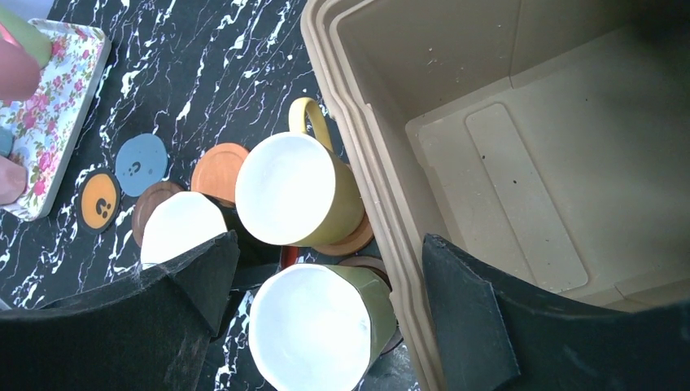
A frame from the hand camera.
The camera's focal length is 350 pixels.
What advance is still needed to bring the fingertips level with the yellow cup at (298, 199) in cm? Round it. 8 centimetres along the approach axis.
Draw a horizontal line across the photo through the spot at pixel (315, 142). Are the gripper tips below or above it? The gripper tips appear below the spot at pixel (315, 142) in the photo.
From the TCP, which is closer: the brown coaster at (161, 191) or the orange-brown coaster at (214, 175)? It's the orange-brown coaster that's closer.
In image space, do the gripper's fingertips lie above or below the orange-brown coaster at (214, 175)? In the image, the gripper's fingertips are below the orange-brown coaster at (214, 175).
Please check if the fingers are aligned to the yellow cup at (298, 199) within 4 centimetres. No
